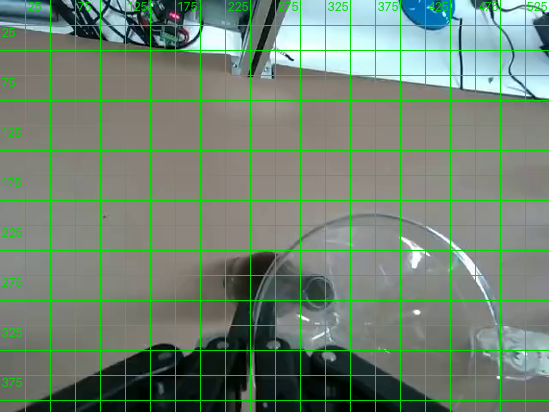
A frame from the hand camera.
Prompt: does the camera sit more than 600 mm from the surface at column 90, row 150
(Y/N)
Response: N.

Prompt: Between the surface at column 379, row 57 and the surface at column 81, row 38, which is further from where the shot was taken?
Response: surface at column 379, row 57

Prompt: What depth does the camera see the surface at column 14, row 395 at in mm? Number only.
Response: 436

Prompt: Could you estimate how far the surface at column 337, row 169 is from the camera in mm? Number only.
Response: 612

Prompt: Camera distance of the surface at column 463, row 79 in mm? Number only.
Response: 733

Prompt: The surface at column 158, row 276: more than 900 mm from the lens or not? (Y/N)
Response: N.

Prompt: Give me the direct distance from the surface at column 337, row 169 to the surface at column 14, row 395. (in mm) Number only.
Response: 584

